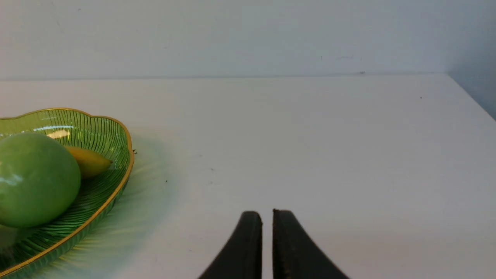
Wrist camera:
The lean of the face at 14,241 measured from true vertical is 88 deg.
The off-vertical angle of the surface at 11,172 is 47 deg.
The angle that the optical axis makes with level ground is 34 deg.
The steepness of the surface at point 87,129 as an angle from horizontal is 48 deg.
